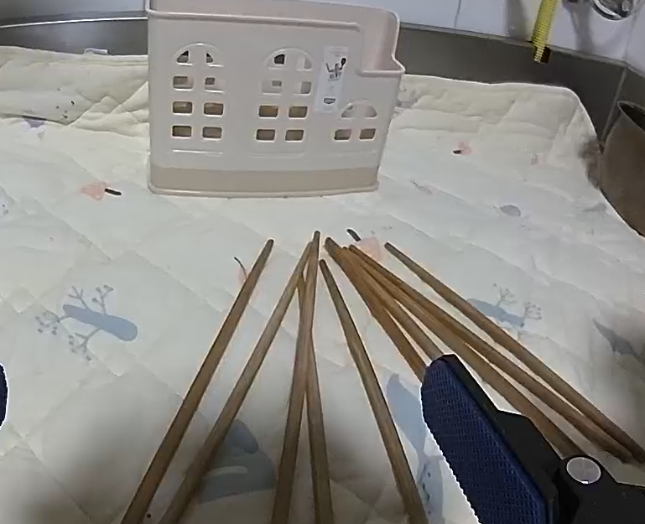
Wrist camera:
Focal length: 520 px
* **depth at point x=134, y=369:** 10 inches
* **d(point x=197, y=431, point x=460, y=151):** 16 inches
* **depth reading for point x=520, y=96:** 22 inches
* **distance point x=362, y=350 to point x=520, y=96:** 16 inches
